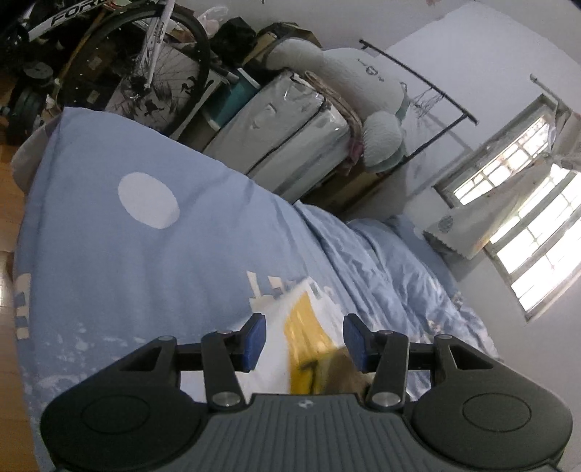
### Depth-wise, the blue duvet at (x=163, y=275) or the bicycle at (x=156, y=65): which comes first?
The blue duvet

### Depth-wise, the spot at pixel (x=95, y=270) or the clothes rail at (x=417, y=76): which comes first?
The spot at pixel (x=95, y=270)

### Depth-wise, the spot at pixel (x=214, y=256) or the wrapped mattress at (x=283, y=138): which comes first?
The spot at pixel (x=214, y=256)

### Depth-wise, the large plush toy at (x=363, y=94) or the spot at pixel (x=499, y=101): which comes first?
The large plush toy at (x=363, y=94)

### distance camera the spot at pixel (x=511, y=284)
Around 119.0 cm

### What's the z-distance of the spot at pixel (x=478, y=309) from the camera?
Around 118.5 cm

